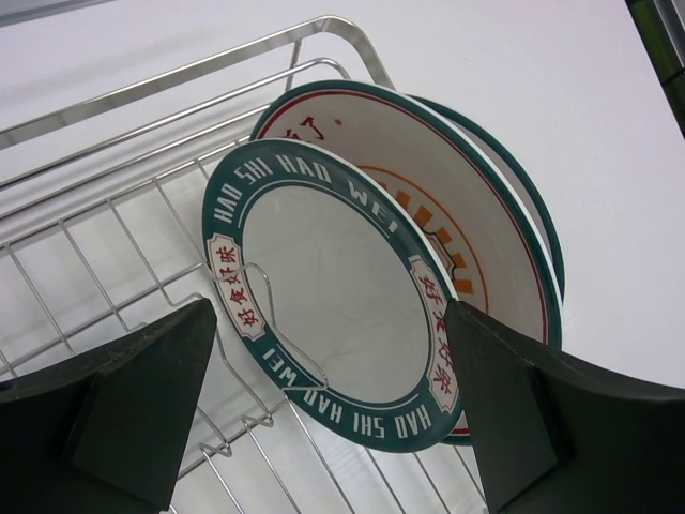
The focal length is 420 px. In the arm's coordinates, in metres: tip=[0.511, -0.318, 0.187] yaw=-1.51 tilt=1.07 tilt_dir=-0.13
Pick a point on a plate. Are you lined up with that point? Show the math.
Plate: at (362, 288)
Where the gripper would land if it went straight down: (267, 319)
Error right in the image ≈ 0.033 m
Error up in the image ≈ 0.013 m
Image right, in the arm's axes = (cos(yaw), sin(yaw)) = (cos(-1.51), sin(-1.51)) = (0.061, -0.998)
Image up, in the arm's axes = (-sin(yaw), cos(yaw)) = (0.998, 0.061)
Move = error right * image right + error up * image up = 0.033 * (0.061, -0.998) + 0.013 * (0.998, 0.061) = (0.015, -0.032) m
Goal = tip + move = (0.511, -0.318) + (0.015, -0.032) = (0.526, -0.350) m
Length of the move = sqrt(0.015^2 + (-0.032)^2) = 0.035 m
Lined up (within 0.02 m)? 0.035 >= 0.02, so no
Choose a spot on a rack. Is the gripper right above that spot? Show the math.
Rack: at (101, 248)
Where the gripper would land if it went straight down: (267, 319)
Error right in the image ≈ -0.105 m
Error up in the image ≈ 0.045 m
Image right, in the arm's axes = (cos(yaw), sin(yaw)) = (cos(-1.51), sin(-1.51)) = (0.061, -0.998)
Image up, in the arm's axes = (-sin(yaw), cos(yaw)) = (0.998, 0.061)
Move = error right * image right + error up * image up = -0.105 * (0.061, -0.998) + 0.045 * (0.998, 0.061) = (0.039, 0.108) m
Goal = tip + move = (0.511, -0.318) + (0.039, 0.108) = (0.550, -0.210) m
Length of the move = sqrt(0.039^2 + 0.108^2) = 0.115 m
Lined up (within 0.02 m)? 0.115 >= 0.02, so no
